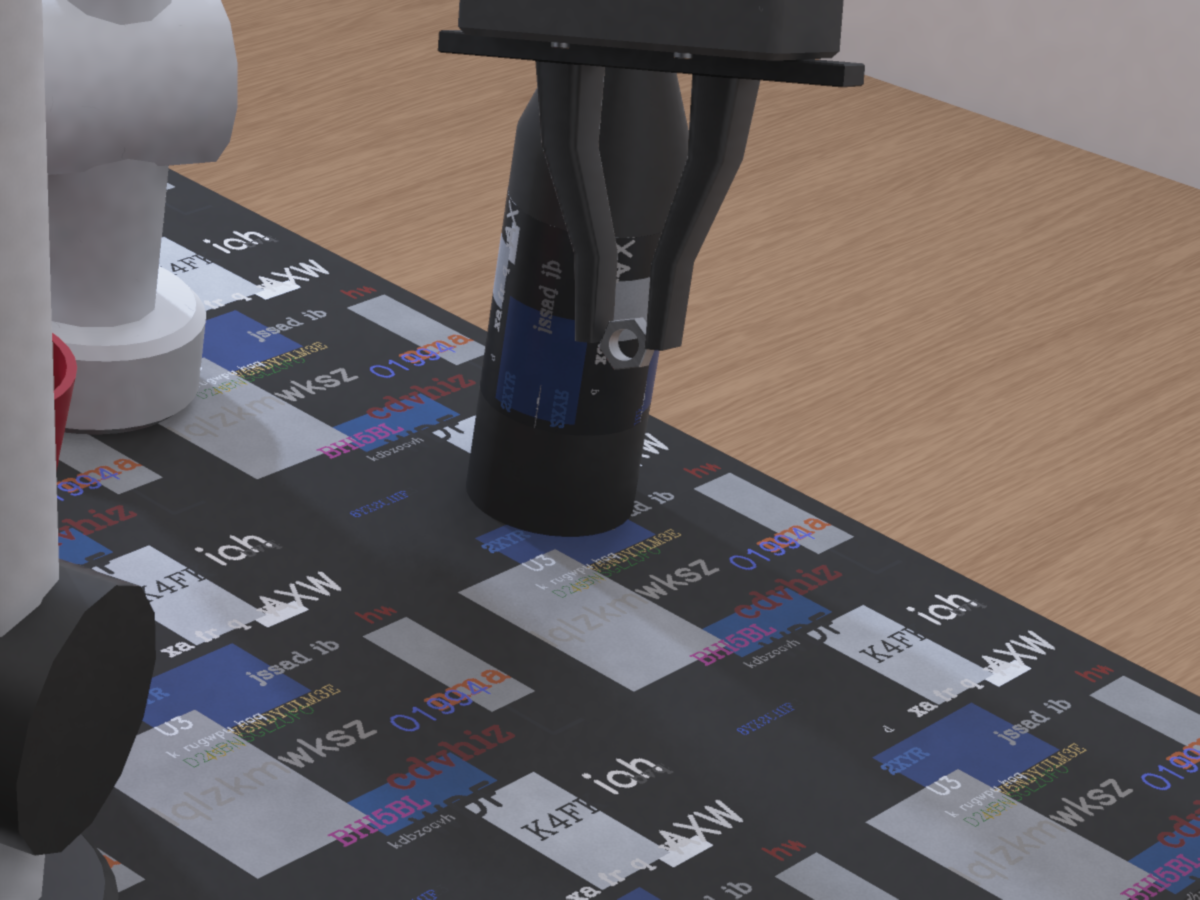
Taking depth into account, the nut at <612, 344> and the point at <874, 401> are 2.57 meters apart.
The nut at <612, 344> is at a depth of 1.02 meters.
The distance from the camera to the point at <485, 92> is 4.11 meters.
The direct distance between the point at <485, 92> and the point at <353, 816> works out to 2.99 meters.
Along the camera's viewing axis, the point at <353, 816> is 1.16 meters out.
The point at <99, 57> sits 1.30 meters from the camera.
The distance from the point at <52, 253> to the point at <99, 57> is 0.08 meters.
